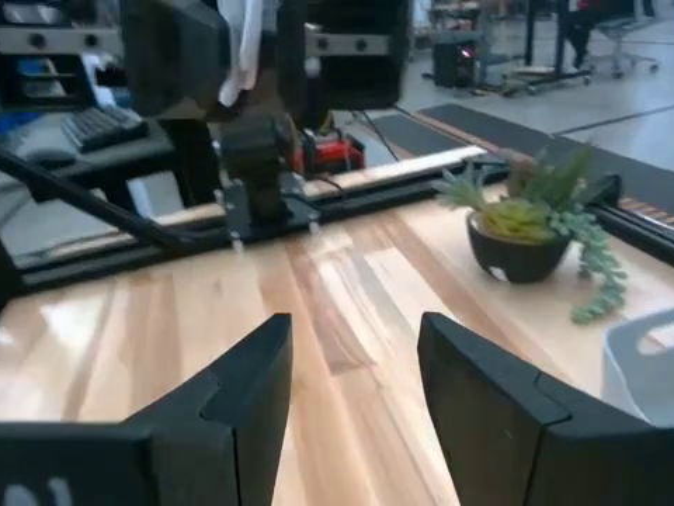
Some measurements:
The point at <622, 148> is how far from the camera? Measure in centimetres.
290.4 cm or so.

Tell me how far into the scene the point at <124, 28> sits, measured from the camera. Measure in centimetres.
Somewhere near 17.1 cm.

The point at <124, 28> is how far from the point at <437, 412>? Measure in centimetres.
Somewhere around 17.5 cm.

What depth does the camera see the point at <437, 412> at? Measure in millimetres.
It's roughly 93 mm from the lens.

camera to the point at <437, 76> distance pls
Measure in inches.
That's 195.8 in.

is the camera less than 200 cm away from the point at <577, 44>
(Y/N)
N

